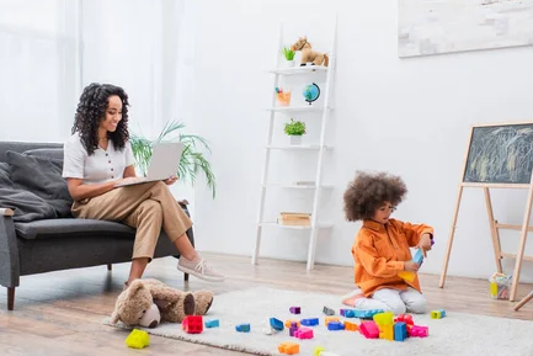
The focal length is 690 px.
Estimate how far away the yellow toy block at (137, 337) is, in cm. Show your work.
Endpoints: (125, 339), (150, 339)
True size ≈ 8.5 cm
Size in pixels = 150 - 125 = 25 px
Depth = focal length × true size / size in pixels = 690 × 8.5 / 25 = 234.6 cm
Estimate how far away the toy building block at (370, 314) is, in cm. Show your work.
Endpoints: (352, 311), (384, 311)
True size ≈ 13.0 cm
Size in pixels = 384 - 352 = 32 px
Depth = focal length × true size / size in pixels = 690 × 13.0 / 32 = 280.3 cm
